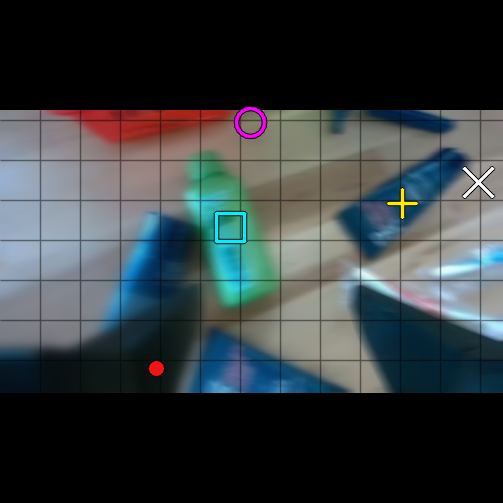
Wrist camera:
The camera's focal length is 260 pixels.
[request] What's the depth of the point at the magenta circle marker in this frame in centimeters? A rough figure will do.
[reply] 19 cm
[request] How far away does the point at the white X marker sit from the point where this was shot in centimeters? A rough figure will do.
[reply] 23 cm
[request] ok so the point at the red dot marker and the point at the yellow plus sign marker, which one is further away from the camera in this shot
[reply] The point at the yellow plus sign marker
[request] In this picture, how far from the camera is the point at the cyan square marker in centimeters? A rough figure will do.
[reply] 15 cm
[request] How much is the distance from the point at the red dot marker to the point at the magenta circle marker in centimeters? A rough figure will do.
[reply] 17 cm
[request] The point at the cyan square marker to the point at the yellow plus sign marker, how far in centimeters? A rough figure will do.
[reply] 13 cm
